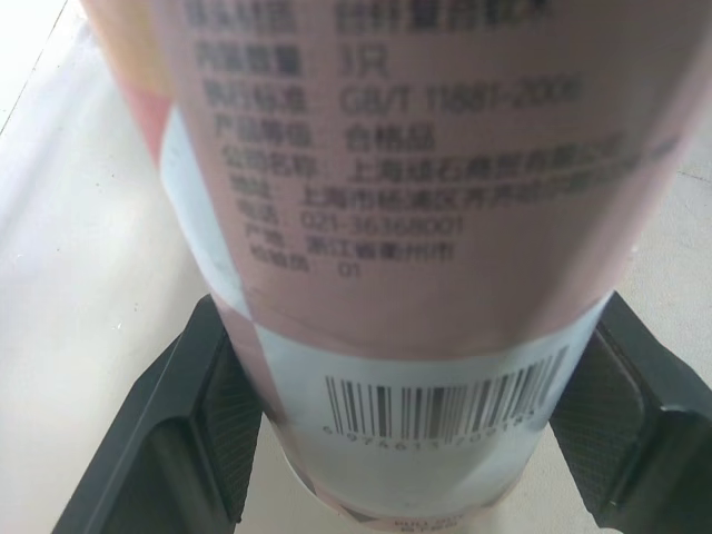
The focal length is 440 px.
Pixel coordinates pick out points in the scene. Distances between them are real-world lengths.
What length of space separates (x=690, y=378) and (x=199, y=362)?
0.066m

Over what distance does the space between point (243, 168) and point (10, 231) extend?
168 mm

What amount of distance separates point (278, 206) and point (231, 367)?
2.8 centimetres

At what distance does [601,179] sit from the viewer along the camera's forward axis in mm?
46

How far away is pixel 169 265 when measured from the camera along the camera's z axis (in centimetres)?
14.2

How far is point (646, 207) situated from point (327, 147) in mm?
40

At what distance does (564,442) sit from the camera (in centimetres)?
7.1

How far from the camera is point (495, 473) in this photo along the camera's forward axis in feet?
0.219

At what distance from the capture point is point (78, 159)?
175 mm

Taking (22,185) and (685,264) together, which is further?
(22,185)

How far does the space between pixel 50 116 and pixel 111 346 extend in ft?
0.406

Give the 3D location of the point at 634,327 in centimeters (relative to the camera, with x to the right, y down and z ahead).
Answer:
(4.0, 0.9, 6.3)

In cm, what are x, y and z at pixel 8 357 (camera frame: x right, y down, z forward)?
(-11.2, 2.9, 13.8)

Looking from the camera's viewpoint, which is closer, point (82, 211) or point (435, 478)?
point (435, 478)

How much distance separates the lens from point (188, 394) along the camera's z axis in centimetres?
5.8

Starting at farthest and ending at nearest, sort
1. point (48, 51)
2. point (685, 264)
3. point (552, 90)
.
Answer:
point (48, 51) > point (685, 264) > point (552, 90)

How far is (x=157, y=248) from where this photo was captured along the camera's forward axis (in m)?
0.146

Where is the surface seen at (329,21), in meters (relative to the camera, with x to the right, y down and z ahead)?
(-0.002, -0.021, 0.037)

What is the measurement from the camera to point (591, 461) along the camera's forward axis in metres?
0.065

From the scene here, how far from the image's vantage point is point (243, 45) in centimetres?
3.9

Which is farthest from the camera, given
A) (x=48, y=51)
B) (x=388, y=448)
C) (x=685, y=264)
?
(x=48, y=51)

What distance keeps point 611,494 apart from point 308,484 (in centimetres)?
4.7
